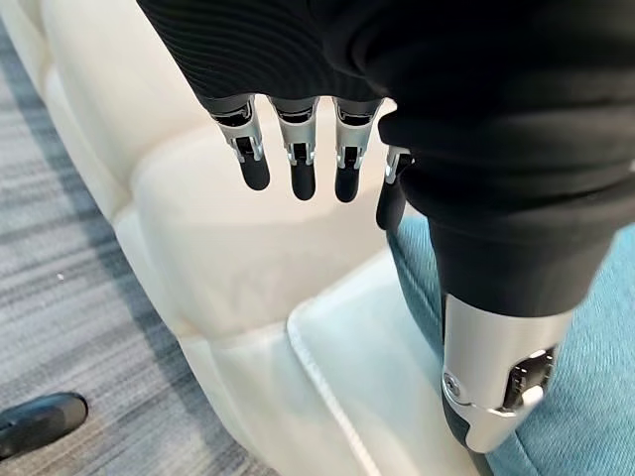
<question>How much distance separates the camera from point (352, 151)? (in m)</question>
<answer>0.163 m</answer>
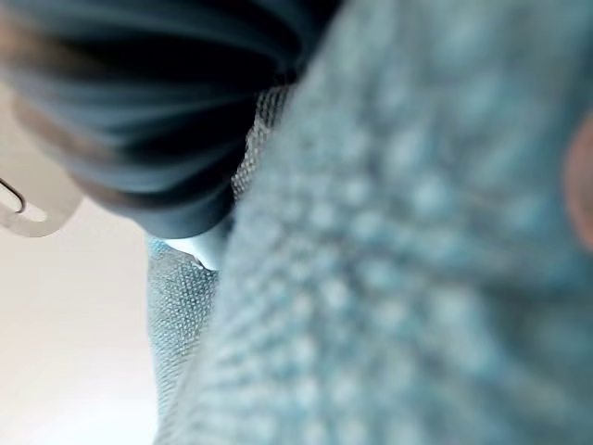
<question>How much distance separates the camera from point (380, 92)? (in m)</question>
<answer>0.051 m</answer>
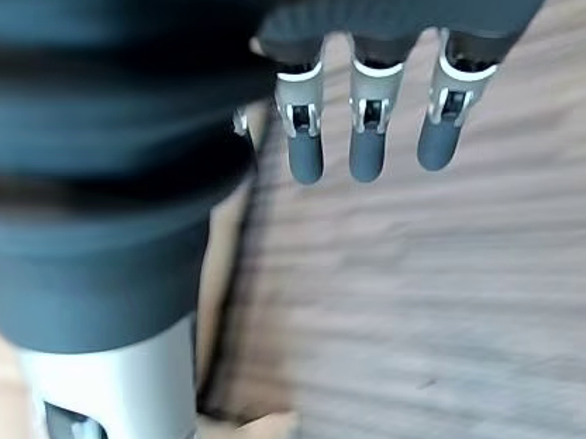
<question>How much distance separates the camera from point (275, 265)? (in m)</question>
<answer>0.892 m</answer>
